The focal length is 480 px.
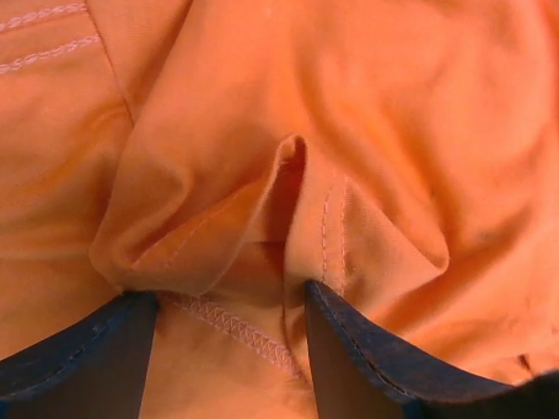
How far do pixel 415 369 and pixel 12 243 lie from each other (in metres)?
0.111

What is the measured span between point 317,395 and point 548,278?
11.5 centimetres

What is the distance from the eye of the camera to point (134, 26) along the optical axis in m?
0.130

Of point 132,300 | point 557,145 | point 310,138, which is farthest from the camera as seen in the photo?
point 557,145

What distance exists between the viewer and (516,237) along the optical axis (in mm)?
176

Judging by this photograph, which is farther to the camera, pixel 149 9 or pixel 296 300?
pixel 296 300

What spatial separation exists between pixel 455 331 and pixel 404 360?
10.2cm

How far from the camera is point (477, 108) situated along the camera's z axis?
0.165m

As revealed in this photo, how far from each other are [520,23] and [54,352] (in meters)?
0.163

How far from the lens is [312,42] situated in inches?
5.75

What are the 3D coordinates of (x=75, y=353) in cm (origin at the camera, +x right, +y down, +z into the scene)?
(-3.8, 2.7, 8.5)

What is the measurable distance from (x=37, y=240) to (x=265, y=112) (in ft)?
0.247

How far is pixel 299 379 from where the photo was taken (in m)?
0.159

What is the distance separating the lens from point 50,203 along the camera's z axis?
13.0 cm

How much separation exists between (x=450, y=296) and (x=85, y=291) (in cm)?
12.2

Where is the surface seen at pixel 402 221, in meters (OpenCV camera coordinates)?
(0.040, 0.004, 0.162)

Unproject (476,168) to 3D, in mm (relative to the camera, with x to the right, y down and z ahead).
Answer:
(66, -14, 168)

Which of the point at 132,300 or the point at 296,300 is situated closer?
the point at 132,300

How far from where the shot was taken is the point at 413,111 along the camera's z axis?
15.8 centimetres

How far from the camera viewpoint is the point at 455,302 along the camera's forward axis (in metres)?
0.169

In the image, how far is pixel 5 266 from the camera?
13.2 centimetres

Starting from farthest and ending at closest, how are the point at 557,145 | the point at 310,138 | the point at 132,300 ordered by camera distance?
the point at 557,145 > the point at 310,138 > the point at 132,300
